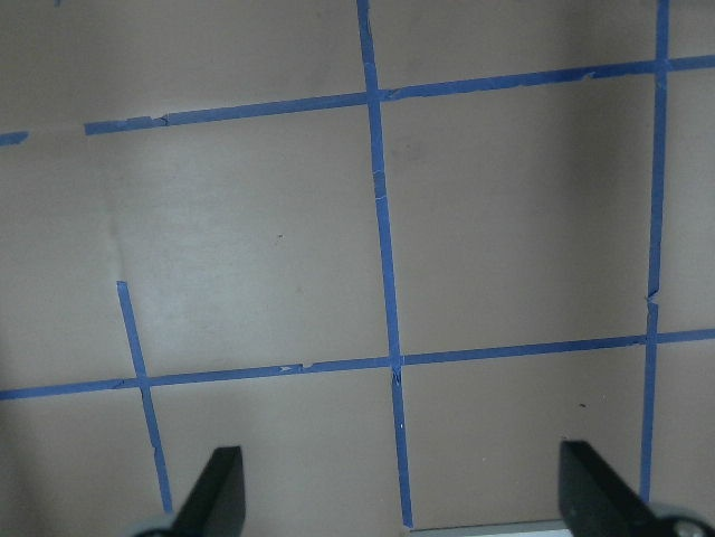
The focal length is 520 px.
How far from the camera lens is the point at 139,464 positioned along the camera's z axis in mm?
529

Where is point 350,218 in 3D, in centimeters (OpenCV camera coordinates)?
(-0.8, -4.6, 46.0)

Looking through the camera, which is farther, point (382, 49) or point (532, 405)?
point (532, 405)

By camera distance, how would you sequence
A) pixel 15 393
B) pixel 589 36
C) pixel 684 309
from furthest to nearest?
pixel 15 393 → pixel 684 309 → pixel 589 36

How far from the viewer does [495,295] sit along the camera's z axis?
18.74 inches

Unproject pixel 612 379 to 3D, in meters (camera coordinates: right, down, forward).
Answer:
(0.243, 0.105, 0.496)

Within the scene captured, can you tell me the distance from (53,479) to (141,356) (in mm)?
176

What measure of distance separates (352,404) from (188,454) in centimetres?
17.6

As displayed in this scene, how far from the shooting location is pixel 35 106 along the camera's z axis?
1.448 ft

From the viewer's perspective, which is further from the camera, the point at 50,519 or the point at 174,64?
the point at 50,519

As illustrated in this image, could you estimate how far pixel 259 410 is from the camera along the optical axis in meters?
0.510

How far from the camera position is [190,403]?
20.06 inches

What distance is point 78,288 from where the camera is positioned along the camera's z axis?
48.1 centimetres

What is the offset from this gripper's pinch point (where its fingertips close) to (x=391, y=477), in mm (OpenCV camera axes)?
(21, 152, 368)

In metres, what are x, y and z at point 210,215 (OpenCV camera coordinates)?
(-0.132, -0.049, 0.462)

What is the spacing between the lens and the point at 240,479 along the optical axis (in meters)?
0.143

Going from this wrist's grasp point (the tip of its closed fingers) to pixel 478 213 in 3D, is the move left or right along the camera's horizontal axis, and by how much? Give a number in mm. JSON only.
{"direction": "right", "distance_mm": 93}

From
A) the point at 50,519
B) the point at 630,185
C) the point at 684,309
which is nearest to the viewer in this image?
the point at 630,185

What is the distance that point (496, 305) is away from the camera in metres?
0.479

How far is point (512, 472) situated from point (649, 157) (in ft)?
1.069

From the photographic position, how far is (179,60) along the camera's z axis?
0.429 m

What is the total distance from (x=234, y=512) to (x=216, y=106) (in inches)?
14.74

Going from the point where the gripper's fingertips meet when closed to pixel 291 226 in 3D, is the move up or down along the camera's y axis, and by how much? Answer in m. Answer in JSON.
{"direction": "up", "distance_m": 0.097}

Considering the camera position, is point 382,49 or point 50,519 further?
point 50,519

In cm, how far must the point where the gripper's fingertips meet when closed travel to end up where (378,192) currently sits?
31.9

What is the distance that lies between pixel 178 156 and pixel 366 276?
19.6cm

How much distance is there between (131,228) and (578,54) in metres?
0.410
